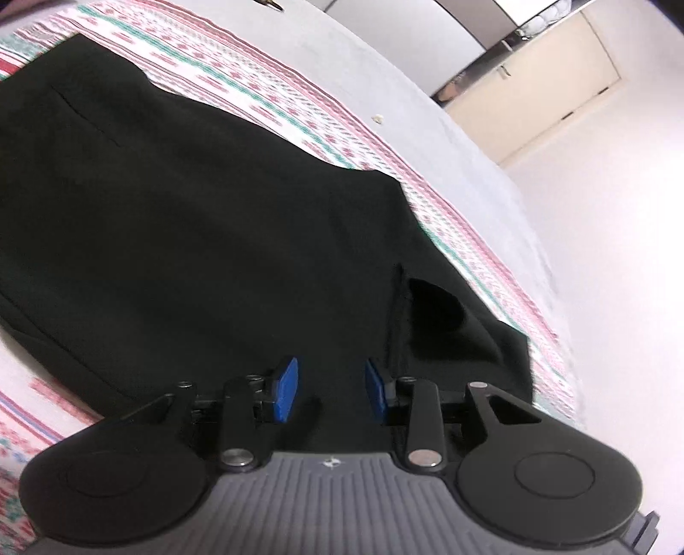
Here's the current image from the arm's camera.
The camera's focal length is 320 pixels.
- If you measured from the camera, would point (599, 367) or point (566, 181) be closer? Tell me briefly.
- Pretty sure it's point (599, 367).
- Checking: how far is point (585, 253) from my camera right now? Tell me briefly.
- Depth: 1.36m.
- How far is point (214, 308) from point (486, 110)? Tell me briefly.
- Close to 2.42m.
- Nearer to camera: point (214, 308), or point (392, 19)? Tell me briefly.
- Point (214, 308), it seems.
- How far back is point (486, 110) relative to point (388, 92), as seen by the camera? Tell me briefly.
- 1.21m farther.
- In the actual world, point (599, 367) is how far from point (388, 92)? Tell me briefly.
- ~1.46m
